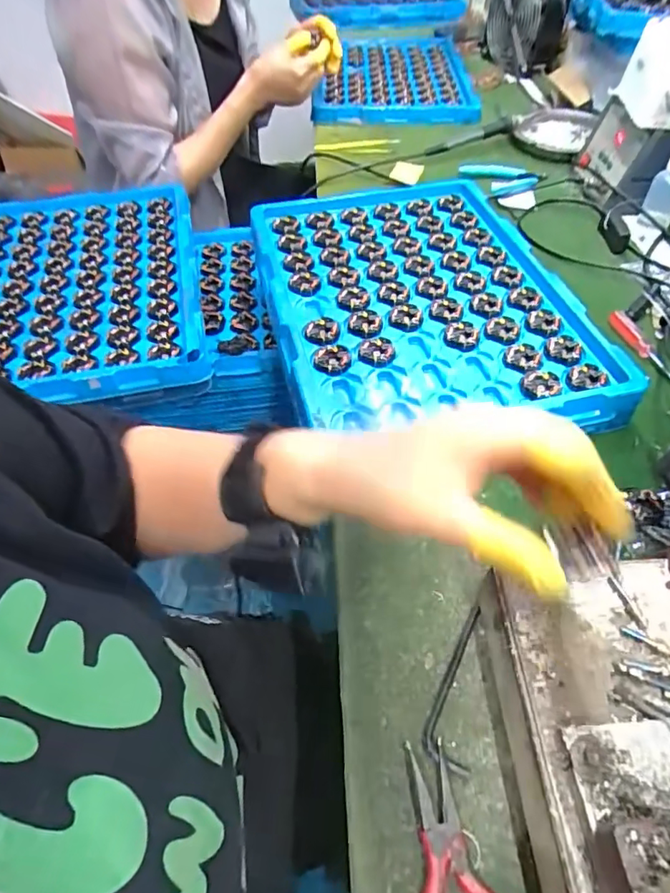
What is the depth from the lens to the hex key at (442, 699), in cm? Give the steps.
Opposite edges: (475, 603), (464, 776)
Real size across the line of sight ≈ 10.1 cm
Apparent size = √((475 − 464)² + (776 − 603)²) = 173 px
Focal length ≈ 520 px
Distance = focal length × real size ÷ apparent size = 520 × 10.1 ÷ 173 = 30.4 cm
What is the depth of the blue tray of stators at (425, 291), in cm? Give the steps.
Opposite edges: (283, 368), (646, 375)
Real size across the line of sight ≈ 36.1 cm
Apparent size = √((646 − 283)² + (375 − 368)²) = 363 px
Distance = focal length × real size ÷ apparent size = 520 × 36.1 ÷ 363 = 51.7 cm
